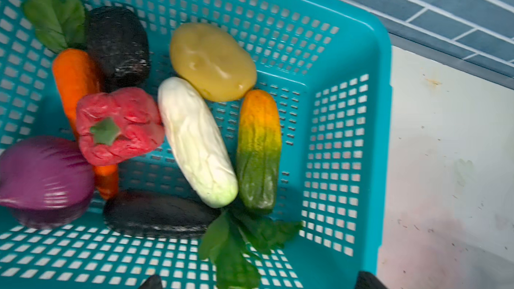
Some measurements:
Is the yellow potato @ (212, 61) within 1 inch of the gripper's line of approach?
No
Where in the image do you see a green-orange cucumber, and how far from the camera (in inches)?
(257, 149), 10.0 inches
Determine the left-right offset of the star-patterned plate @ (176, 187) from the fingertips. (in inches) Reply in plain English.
I don't see a star-patterned plate.
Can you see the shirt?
No
Locate a white cabbage and estimate the distance from the camera (inches).
(197, 142), 9.4 inches
Would you say the red pepper @ (123, 127) is left or right of the gripper? Reply in plain English.
Relative to the gripper, the red pepper @ (123, 127) is on the left.
